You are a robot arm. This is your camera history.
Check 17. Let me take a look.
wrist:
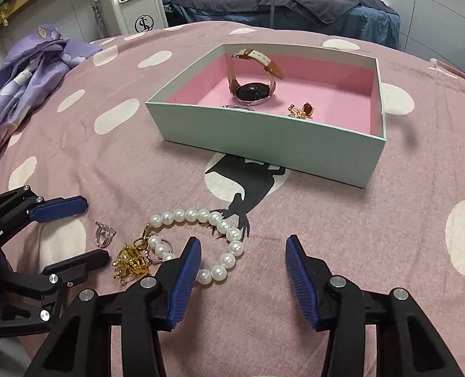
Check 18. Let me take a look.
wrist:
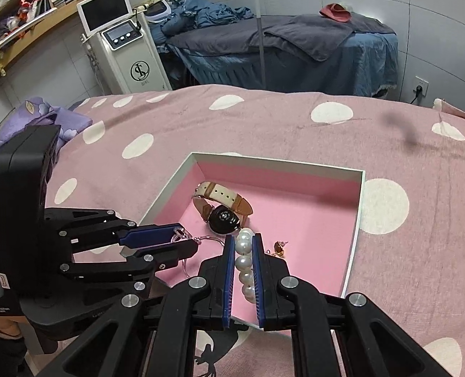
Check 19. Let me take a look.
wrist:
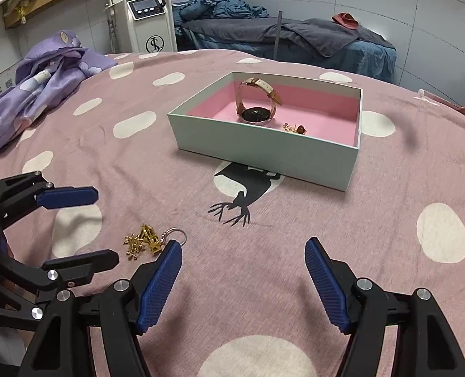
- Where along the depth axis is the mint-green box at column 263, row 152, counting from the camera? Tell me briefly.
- Depth: 7.8 in.
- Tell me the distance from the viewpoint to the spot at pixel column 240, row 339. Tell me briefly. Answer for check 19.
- 4.3 in or so.
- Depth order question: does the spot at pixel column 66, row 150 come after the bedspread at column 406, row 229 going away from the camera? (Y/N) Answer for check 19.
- Y
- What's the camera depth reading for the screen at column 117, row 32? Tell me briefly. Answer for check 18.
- Maybe 38.4 in.
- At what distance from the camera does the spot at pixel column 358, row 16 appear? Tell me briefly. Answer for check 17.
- 19.7 in from the camera.
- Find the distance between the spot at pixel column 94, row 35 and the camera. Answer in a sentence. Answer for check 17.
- The spot at pixel column 94, row 35 sits about 47.1 in away.
